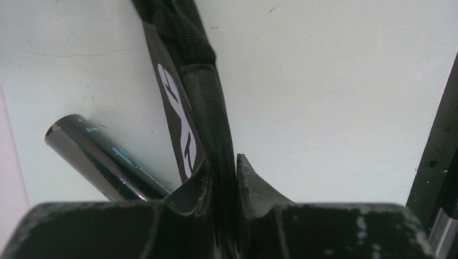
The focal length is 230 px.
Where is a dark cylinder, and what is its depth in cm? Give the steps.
Location: (76, 140)
Edge pixels: (90, 182), (120, 148)
Size in the image = √((120 - 90)² + (182 - 148)²) = 45 px
True size ≈ 6.3 cm
Depth = focal length · true size / size in the image = 230 · 6.3 / 45 = 32.2 cm
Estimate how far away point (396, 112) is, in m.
0.232
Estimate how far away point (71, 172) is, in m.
0.452
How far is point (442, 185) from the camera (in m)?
0.241
